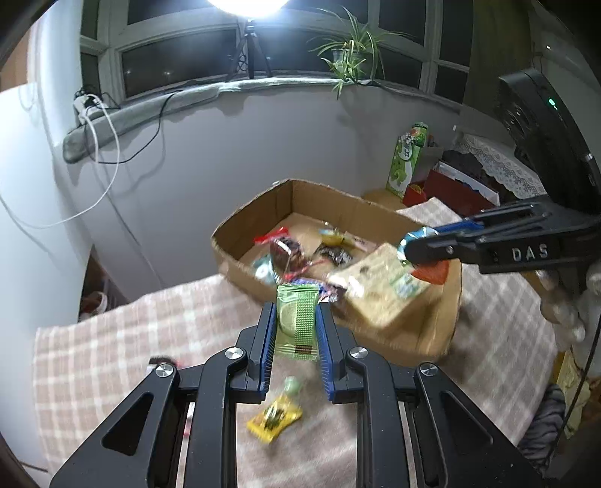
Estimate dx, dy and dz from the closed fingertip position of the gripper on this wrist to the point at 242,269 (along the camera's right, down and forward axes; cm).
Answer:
(-4.8, -1.7, 7.2)

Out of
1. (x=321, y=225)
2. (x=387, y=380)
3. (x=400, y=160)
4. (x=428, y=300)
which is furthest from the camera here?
(x=400, y=160)

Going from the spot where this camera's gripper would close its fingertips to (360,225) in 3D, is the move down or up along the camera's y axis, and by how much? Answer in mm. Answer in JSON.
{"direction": "up", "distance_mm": 68}

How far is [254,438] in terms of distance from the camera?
0.147 m

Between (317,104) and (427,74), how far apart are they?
1.717 meters

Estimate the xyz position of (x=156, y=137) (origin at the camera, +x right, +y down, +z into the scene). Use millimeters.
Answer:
(-329, -265, 425)

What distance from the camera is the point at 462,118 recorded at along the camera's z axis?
30.36 inches

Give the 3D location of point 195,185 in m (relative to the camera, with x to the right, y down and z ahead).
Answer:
(-0.269, -0.171, 0.558)

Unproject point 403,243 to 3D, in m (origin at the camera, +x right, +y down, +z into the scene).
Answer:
(0.083, -0.005, 0.166)

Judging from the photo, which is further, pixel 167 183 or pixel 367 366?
pixel 167 183

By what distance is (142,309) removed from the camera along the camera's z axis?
227 millimetres

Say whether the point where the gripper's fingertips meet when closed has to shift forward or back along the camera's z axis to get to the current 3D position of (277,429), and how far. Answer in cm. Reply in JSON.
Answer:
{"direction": "forward", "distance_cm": 1.9}

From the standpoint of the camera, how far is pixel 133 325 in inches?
8.26

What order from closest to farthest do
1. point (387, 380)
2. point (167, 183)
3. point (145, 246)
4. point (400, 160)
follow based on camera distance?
point (387, 380) → point (167, 183) → point (145, 246) → point (400, 160)

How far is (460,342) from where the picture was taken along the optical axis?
0.676 ft

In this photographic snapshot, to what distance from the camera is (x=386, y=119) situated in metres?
0.677

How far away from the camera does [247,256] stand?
291 millimetres

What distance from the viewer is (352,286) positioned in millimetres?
219

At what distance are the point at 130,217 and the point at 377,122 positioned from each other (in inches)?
32.58

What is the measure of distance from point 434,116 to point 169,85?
128.7cm

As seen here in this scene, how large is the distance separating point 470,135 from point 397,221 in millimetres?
1103

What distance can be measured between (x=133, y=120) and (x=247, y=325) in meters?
0.506

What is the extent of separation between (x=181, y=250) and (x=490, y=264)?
0.737 m

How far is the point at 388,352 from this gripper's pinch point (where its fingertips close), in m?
0.092

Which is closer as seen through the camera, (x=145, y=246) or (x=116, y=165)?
(x=116, y=165)

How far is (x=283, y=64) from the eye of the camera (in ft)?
3.290

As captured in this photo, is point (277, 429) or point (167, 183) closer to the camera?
point (277, 429)
